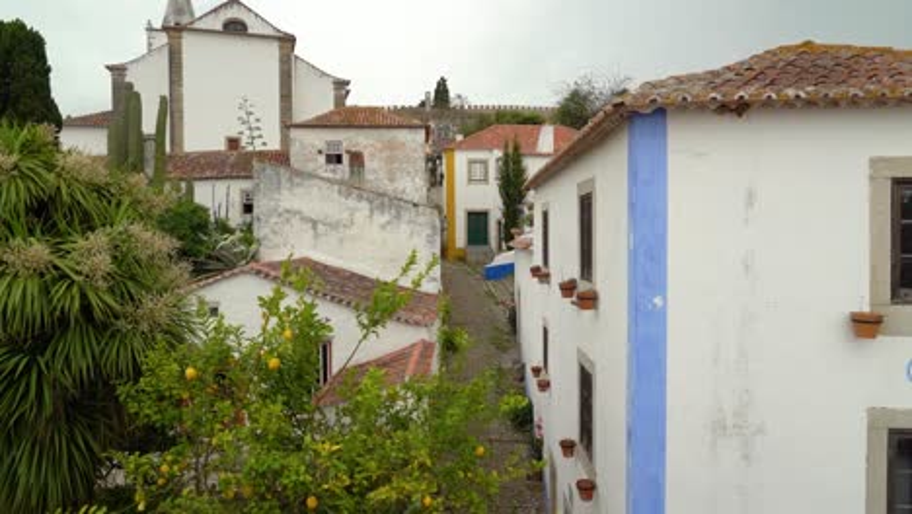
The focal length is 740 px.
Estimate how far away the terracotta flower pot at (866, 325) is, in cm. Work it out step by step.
Edges: (850, 320), (883, 320)
True span: about 28.3 cm
Span in pixels = 883 - 850 = 33 px
Distance = focal length * true span / span in pixels = 740 * 28.3 / 33 = 634.6 cm
